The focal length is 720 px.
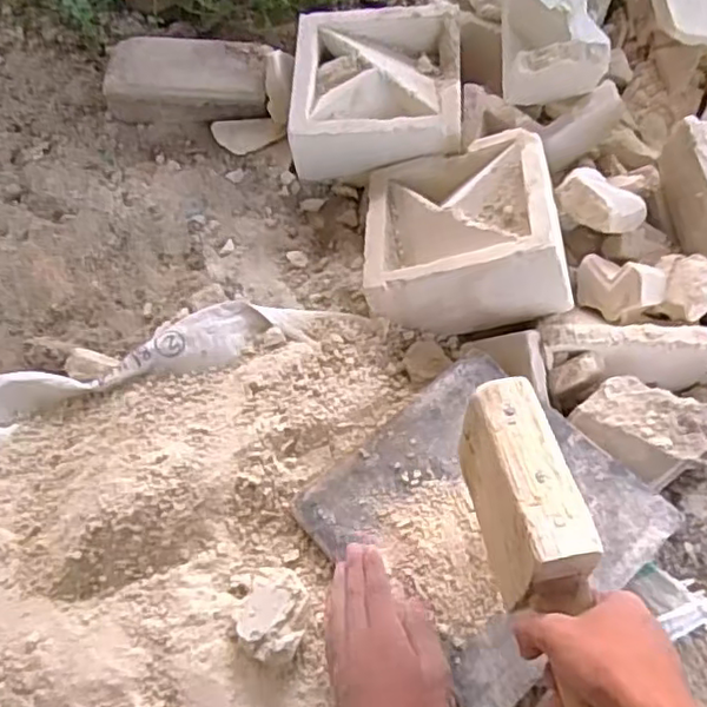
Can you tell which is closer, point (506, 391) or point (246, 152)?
point (506, 391)

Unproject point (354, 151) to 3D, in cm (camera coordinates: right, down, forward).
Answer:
(0.1, -23.0, 82.3)

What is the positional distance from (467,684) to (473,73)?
69.4cm

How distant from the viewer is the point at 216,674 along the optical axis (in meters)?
0.567

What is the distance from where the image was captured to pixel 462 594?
59.0cm

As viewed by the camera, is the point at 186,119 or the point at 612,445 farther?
the point at 186,119

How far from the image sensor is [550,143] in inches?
33.18

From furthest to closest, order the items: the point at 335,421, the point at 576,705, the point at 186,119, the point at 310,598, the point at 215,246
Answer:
the point at 186,119 → the point at 215,246 → the point at 335,421 → the point at 310,598 → the point at 576,705

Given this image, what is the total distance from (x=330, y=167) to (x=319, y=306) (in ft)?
0.560

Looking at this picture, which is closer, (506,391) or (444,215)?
(506,391)

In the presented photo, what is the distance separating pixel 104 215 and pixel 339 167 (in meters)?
0.287

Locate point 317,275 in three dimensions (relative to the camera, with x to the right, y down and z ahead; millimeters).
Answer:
(-41, -89, 822)

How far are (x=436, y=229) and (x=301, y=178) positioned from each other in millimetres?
198

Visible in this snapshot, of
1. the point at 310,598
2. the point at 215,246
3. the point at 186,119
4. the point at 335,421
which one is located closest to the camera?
the point at 310,598

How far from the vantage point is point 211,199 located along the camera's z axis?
88.4cm

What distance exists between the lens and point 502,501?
505 mm

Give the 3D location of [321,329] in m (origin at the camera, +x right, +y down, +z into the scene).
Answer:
(-0.035, -0.026, 0.770)

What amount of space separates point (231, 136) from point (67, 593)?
0.564 meters

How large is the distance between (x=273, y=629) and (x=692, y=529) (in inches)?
16.34

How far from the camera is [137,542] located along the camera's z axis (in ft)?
1.996

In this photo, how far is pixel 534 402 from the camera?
1.712ft

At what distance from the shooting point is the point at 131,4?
1.028 metres

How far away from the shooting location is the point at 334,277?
0.818 meters
